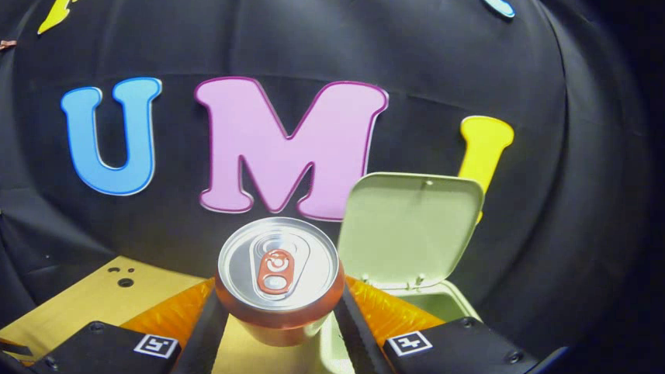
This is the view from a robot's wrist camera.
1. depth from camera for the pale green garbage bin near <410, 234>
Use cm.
I'd say 31.0cm.
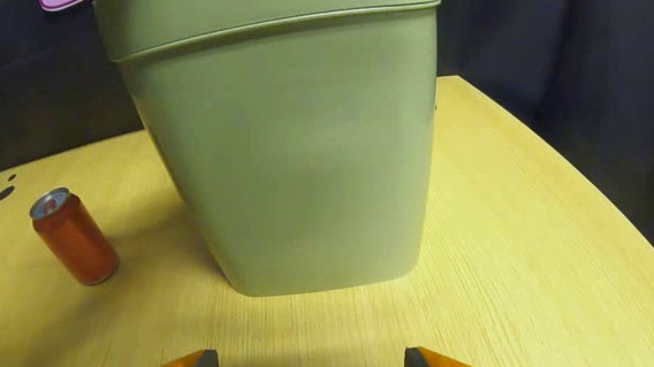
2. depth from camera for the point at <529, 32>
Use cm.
I'd say 55.8cm.
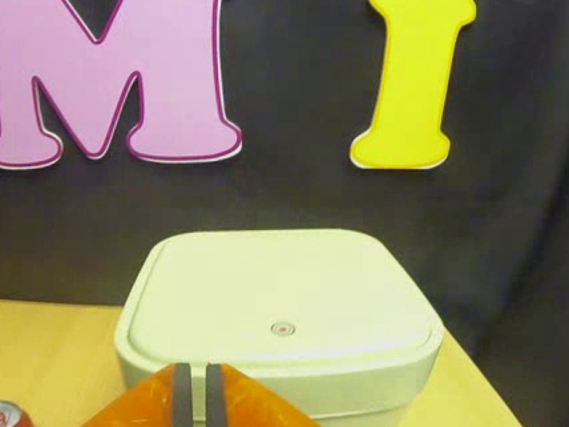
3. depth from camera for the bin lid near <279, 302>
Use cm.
I'd say 27.0cm.
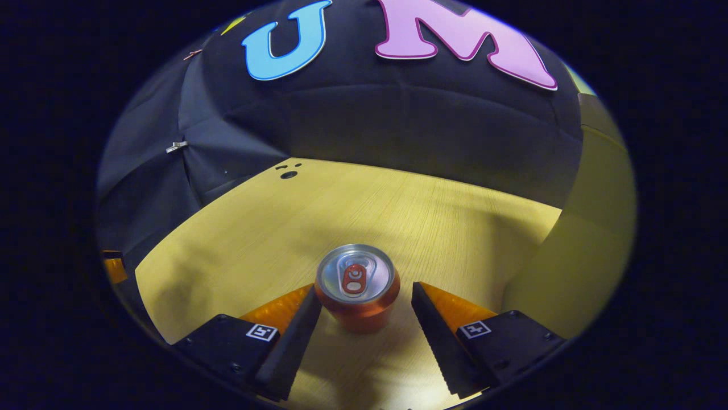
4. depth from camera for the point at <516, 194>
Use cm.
I'd say 34.5cm.
